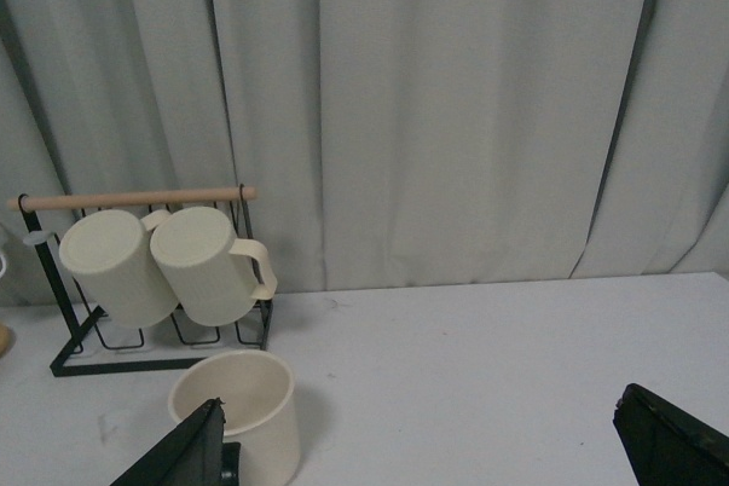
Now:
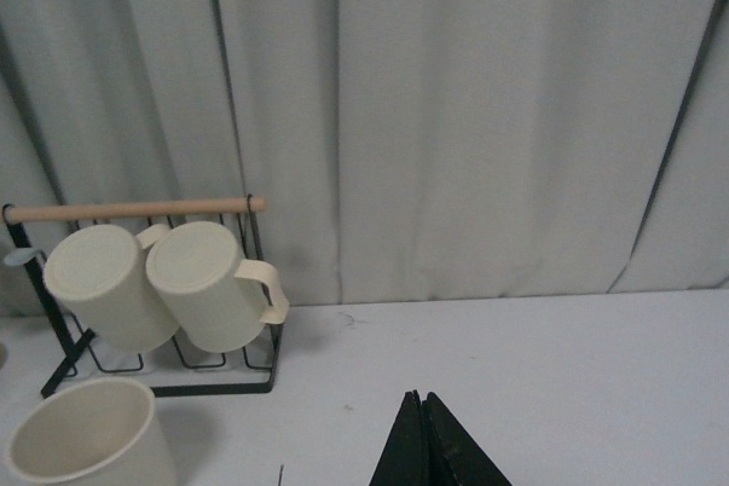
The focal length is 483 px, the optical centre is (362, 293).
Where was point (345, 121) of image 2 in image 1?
[326, 120]
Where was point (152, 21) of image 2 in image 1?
[156, 31]
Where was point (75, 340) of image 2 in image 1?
[81, 321]
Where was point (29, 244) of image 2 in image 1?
[42, 229]
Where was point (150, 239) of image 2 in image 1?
[153, 223]
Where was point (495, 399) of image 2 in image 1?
[463, 367]
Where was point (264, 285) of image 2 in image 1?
[254, 262]
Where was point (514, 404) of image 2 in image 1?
[480, 371]
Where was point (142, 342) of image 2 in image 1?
[144, 317]
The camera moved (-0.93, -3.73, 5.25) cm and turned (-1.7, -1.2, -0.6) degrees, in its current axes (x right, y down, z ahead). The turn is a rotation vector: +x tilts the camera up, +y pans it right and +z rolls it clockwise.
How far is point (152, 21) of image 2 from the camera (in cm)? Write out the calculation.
In image 1: (156, 31)
Lens distortion: small
Without the rotation = (156, 31) rotated by (1.7, 1.2, 0.6) degrees = (167, 12)
Shift in x = 167 - 152 = 15 px
Pixels from centre = 167 - 362 = -195 px
Depth = (focal length * move right - pixels from centre * move ahead) / shift = (483 * (-0.93) - (-195) * 5.25) / 15 = (-449.19 - (-1023.75)) / 15 = 574.56 / 15 = 38.3 cm
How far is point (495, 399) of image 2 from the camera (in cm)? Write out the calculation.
In image 1: (463, 367)
Lens distortion: small
Without the rotation = (463, 367) rotated by (1.7, 1.2, 0.6) degrees = (472, 354)
Shift in y = 354 - 399 = -45 px
Pixels from centre = 354 - 293 = 61 px
Depth = (focal length * move down - pixels from centre * move ahead) / shift = (483 * (-3.73) - 61 * 5.25) / (-45) = (-1801.59 - 320.25) / (-45) = -2121.84 / (-45) = 47.2 cm
